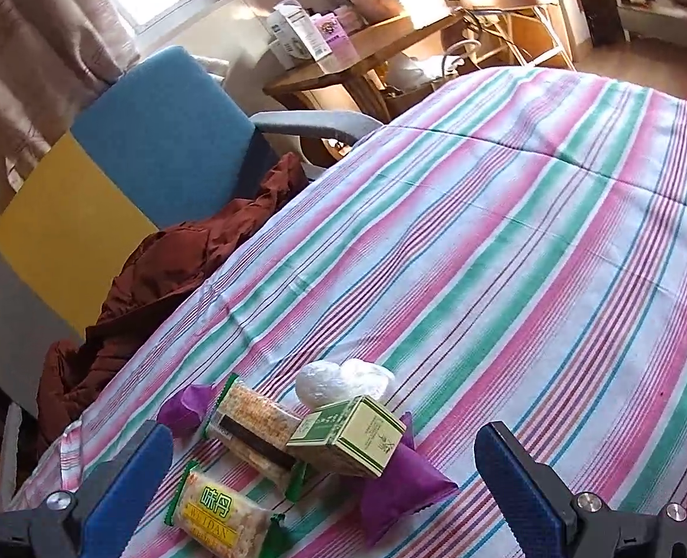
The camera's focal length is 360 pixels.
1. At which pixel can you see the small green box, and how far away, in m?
x=348, y=434, 0.16 m
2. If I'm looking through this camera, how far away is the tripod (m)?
Not visible.
